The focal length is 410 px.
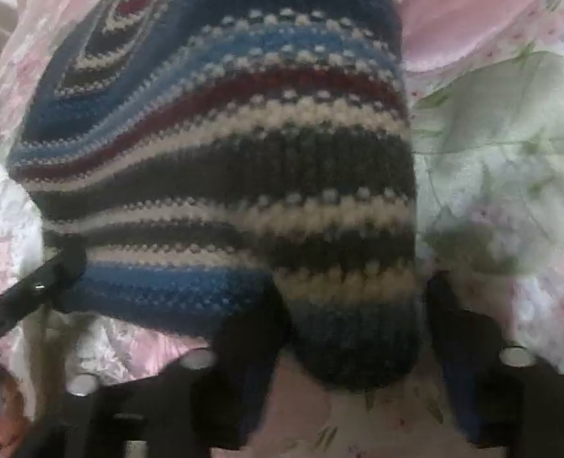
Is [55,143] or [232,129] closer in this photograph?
[232,129]

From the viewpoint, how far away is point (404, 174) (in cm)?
9.1

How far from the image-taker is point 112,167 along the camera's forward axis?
0.546 feet

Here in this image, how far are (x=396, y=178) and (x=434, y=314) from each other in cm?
3.6

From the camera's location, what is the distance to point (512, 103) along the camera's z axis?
0.098 meters

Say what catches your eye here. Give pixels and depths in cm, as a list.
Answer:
- garment [240,125]: 9.5 cm

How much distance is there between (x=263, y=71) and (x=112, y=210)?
104 millimetres

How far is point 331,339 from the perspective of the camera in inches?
3.73

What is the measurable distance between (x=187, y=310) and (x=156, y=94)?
7.6 cm

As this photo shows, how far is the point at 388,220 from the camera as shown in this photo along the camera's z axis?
3.46 inches

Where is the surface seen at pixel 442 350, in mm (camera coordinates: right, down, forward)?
(36, 29, 86)

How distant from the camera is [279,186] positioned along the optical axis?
9.0 centimetres

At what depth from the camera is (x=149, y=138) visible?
140mm

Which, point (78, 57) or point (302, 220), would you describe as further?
point (78, 57)

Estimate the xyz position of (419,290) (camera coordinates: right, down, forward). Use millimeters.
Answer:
(36, 17, 102)

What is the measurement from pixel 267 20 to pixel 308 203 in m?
0.047

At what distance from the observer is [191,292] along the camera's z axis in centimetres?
13.0

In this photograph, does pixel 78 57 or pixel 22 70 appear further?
pixel 22 70
